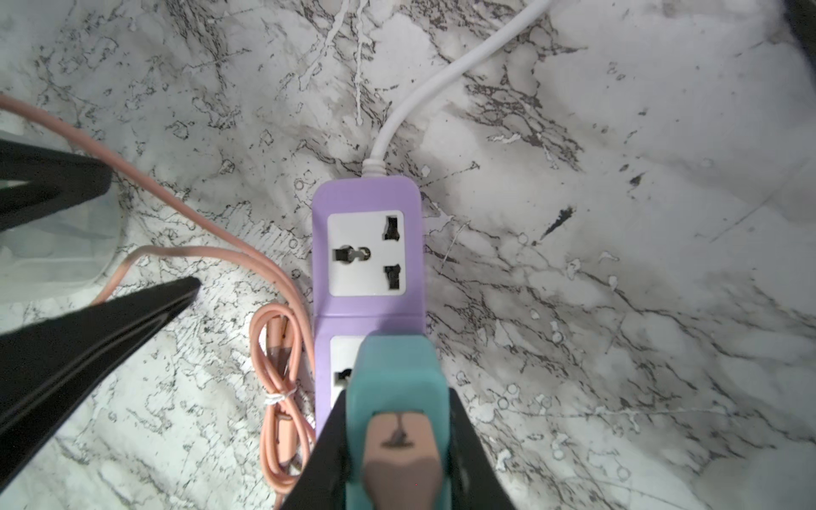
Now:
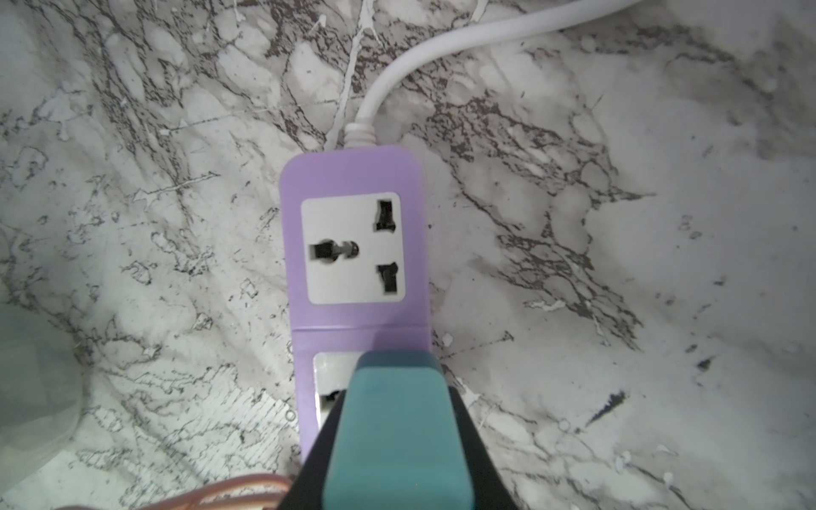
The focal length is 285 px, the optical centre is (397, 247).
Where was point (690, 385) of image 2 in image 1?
[625, 199]
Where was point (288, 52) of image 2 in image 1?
out of view
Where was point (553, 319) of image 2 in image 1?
[511, 149]
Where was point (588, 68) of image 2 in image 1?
out of view
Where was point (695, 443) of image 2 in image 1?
[634, 249]
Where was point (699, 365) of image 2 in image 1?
[631, 181]
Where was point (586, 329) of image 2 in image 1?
[538, 156]
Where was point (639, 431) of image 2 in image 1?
[586, 242]
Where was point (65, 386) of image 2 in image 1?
[106, 229]
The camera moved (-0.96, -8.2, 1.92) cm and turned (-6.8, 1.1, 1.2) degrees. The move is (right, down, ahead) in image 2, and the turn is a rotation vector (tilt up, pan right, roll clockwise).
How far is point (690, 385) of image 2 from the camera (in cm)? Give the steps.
Match in image 1: (625, 199)
Lens distortion: small, but non-square pixels can throw off triangulation
Depth by eye ≈ 10.2 cm
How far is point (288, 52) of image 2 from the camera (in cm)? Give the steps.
Match in image 1: out of view, so can't triangulate
Depth by eye ≈ 10.5 cm
